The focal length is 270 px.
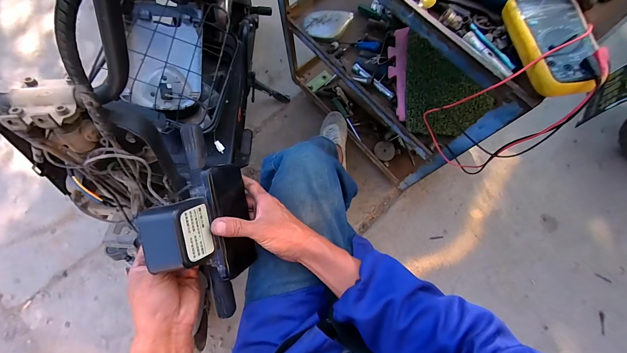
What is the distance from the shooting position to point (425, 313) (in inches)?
12.40

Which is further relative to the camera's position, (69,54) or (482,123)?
(482,123)

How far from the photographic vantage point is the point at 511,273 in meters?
0.953

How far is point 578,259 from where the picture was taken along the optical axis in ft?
3.102

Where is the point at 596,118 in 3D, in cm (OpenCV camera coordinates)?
(89.2, -18.1, 84.4)

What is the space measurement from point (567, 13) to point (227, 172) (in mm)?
520

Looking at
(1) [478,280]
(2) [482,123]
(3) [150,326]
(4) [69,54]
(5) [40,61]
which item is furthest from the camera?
(5) [40,61]

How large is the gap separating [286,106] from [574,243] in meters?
1.183

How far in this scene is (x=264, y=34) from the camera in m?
1.175

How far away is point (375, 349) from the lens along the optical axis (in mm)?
338

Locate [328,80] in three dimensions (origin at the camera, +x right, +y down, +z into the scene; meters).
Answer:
(0.058, -0.378, 1.059)

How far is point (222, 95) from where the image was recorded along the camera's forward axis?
2.387 feet

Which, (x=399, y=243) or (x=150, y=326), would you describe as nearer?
(x=150, y=326)

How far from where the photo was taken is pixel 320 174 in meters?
0.439

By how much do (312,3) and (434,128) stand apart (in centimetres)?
52.5

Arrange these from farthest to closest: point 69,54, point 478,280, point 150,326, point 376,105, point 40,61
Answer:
point 40,61
point 478,280
point 376,105
point 150,326
point 69,54

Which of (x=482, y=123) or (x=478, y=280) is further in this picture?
(x=478, y=280)

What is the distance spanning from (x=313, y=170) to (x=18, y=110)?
35.5cm

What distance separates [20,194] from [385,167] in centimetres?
144.3

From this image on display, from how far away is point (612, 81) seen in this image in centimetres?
82.1

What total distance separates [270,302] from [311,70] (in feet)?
3.040

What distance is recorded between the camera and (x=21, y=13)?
125.6cm

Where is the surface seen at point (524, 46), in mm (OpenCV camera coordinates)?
(294, -181, 374)
